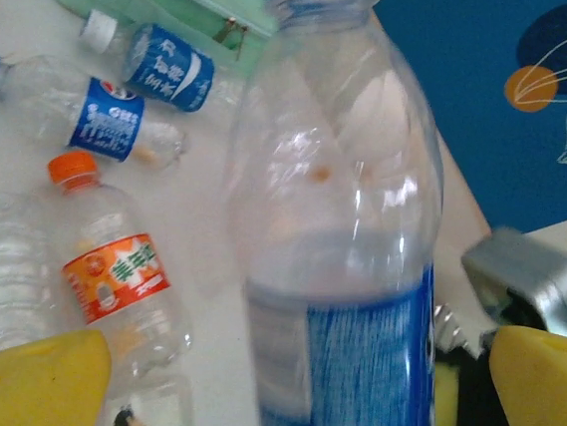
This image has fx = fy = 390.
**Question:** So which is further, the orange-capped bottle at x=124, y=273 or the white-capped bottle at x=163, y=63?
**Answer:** white-capped bottle

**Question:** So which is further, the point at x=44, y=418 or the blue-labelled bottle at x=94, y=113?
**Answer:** blue-labelled bottle at x=94, y=113

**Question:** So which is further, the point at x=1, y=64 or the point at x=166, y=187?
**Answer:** point at x=166, y=187

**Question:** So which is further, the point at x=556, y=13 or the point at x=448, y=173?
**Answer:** point at x=448, y=173

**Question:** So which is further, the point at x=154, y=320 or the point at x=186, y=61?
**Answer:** point at x=186, y=61

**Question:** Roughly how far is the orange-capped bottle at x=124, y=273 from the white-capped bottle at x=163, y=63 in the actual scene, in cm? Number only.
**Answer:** 19.8

